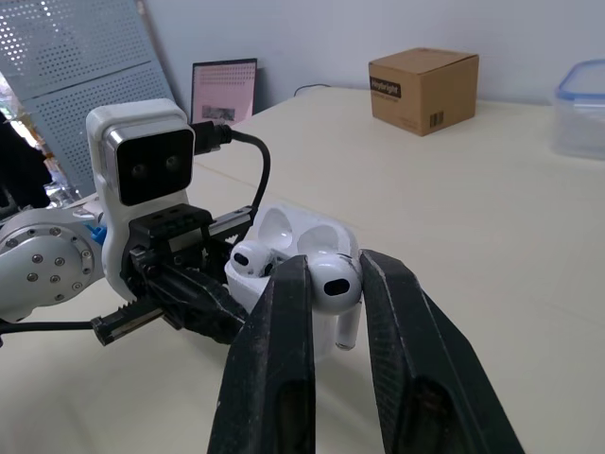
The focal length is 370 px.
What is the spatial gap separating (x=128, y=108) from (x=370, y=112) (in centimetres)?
62.4

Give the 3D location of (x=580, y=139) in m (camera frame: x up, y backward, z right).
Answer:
(0.109, -0.449, 0.341)

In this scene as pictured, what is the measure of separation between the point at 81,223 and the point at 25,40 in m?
1.352

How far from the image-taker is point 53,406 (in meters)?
0.302

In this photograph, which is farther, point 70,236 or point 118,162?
point 70,236

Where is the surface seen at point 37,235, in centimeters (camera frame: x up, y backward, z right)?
(-0.4, -22.5, -16.4)

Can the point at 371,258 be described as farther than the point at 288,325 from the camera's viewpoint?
Yes

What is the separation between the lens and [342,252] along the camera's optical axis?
102 millimetres

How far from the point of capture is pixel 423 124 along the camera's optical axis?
1.915 ft

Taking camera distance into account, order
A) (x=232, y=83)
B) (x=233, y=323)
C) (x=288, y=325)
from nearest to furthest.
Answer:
(x=288, y=325), (x=233, y=323), (x=232, y=83)

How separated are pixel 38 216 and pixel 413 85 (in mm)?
515

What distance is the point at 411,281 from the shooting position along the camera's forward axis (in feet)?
0.256

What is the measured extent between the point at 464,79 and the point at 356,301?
576 mm

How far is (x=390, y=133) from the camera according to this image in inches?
24.75

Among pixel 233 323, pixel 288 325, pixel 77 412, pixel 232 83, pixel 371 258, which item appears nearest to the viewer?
pixel 288 325

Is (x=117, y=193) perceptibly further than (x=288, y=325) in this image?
Yes

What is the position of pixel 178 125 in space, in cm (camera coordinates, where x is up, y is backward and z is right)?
(5.1, -18.2, -6.2)

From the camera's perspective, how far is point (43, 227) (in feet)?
0.743

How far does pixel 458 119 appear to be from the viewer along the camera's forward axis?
0.603 m

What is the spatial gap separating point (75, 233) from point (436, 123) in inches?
20.98

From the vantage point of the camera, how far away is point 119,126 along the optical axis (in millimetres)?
168

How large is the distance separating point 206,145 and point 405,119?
0.478 meters

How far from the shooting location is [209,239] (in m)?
0.209
